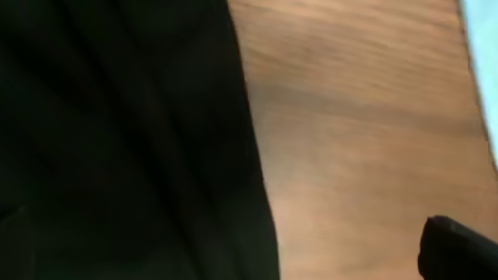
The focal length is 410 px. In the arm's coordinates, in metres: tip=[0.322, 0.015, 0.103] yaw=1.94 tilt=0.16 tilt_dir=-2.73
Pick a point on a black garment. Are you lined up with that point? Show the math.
Black garment: pixel (36, 86)
Spot straight below the gripper: (229, 93)
Offset right in the image ≈ -0.092 m
Offset up in the image ≈ 0.002 m
Image right, in the arm's axes = (cos(yaw), sin(yaw)) = (cos(1.94), sin(1.94)) = (-0.361, 0.933)
Image up, in the arm's axes = (-sin(yaw), cos(yaw)) = (-0.933, -0.361)
Move = offset right × image right + offset up × image up = -0.092 × (-0.361, 0.933) + 0.002 × (-0.933, -0.361) = (0.031, -0.087) m
New position = tip + move = (0.322, 0.015) + (0.031, -0.087) = (0.353, -0.072) m
Length of the move = √(0.031² + (-0.087)²) = 0.092 m
Lined up (within 0.02 m)? 0.092 ≥ 0.02, so no
